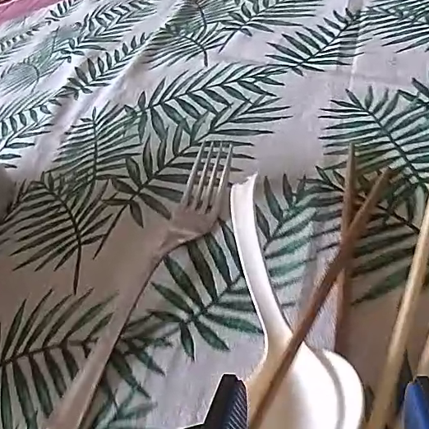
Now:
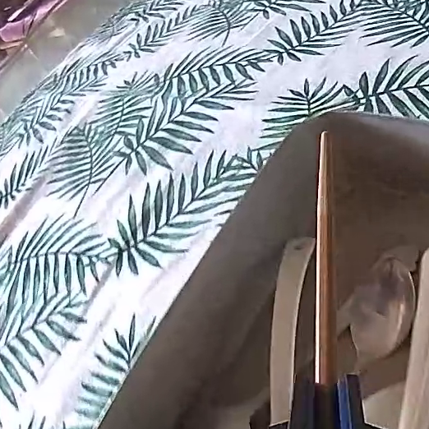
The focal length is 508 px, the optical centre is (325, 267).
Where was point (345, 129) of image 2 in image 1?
out of view
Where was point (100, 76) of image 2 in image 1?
out of view
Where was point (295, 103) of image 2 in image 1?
out of view
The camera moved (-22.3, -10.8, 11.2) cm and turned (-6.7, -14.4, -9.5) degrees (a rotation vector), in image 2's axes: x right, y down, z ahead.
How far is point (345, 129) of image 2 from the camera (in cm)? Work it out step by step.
Match in image 1: out of view, so can't triangulate
Depth ≈ 24.3 cm
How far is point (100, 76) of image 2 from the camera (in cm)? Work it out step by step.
Match in image 1: out of view, so can't triangulate
Depth ≈ 48.0 cm
